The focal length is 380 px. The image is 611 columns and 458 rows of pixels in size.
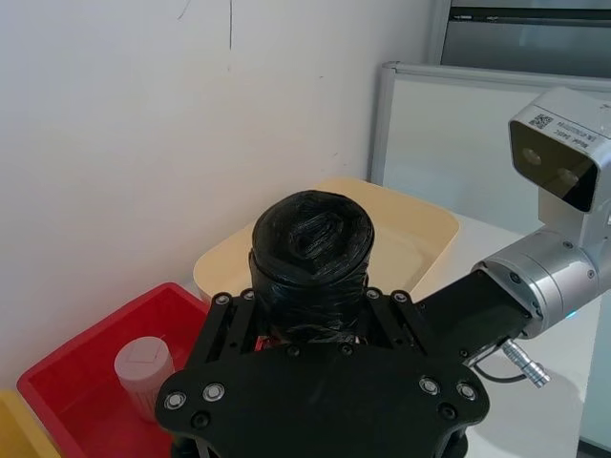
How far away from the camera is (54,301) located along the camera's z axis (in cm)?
42.1

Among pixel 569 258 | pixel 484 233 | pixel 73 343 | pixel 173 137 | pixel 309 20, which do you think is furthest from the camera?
pixel 484 233

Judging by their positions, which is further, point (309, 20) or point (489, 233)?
point (489, 233)

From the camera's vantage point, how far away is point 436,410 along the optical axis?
0.323 ft

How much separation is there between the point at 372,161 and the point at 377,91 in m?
0.17

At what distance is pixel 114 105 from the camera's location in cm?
40.5

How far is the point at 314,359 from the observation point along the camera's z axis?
0.12 meters

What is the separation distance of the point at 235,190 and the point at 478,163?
1.855ft

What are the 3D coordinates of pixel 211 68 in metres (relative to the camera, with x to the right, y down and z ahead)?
(-0.122, -0.212, 0.488)

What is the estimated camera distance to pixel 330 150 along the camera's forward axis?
0.79m

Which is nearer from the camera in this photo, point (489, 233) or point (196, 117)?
point (196, 117)

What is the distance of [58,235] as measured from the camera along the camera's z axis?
1.317ft

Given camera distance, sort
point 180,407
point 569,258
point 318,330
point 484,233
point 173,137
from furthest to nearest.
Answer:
point 484,233 → point 173,137 → point 569,258 → point 318,330 → point 180,407

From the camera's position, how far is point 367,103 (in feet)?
2.81

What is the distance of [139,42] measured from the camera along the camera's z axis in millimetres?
404

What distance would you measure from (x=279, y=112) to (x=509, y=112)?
1.613 ft

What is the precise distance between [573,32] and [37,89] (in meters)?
1.15

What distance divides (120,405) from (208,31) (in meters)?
0.46

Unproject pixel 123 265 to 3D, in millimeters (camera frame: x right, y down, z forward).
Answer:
(-231, 45, 478)

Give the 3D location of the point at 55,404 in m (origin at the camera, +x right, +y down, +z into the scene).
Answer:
(-0.266, 0.186, 0.397)

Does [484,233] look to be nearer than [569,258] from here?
No

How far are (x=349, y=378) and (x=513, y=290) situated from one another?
0.489ft

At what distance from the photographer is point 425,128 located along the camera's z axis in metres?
0.87
